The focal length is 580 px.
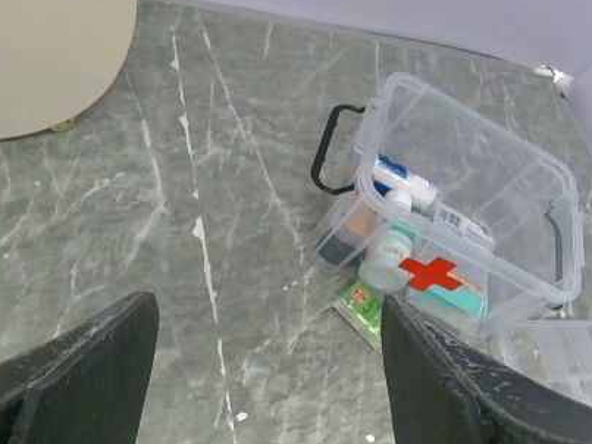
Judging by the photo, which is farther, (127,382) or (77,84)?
(77,84)

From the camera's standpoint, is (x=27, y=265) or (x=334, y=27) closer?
(x=27, y=265)

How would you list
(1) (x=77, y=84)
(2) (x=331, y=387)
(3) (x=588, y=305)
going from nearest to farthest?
(1) (x=77, y=84), (2) (x=331, y=387), (3) (x=588, y=305)

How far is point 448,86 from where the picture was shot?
77.2 centimetres

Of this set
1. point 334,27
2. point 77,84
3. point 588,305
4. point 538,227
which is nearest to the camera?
point 77,84

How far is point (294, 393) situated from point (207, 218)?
6.70 inches

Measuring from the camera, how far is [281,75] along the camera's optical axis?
0.65m

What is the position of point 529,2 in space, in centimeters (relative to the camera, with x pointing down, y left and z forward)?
(-29.8, -31.7, 78.7)

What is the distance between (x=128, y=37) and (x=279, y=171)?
8.42 inches

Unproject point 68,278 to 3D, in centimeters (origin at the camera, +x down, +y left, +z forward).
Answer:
(4.4, 17.5, 43.7)

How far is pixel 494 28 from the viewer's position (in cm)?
84.1

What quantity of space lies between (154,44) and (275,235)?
24.1 centimetres

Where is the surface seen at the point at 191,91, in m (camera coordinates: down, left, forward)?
(-0.131, 0.106, 0.585)

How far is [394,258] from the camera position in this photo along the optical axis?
497 millimetres

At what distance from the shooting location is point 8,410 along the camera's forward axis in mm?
76

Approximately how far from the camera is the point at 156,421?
0.41 m

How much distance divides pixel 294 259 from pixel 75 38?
0.848 ft

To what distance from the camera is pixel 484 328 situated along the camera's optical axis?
1.817 feet

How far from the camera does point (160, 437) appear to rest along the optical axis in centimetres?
40.6

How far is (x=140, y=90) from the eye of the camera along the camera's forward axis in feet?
1.83

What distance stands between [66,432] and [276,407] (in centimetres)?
37.7

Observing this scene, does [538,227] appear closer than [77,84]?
No

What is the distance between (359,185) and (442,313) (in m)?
0.18
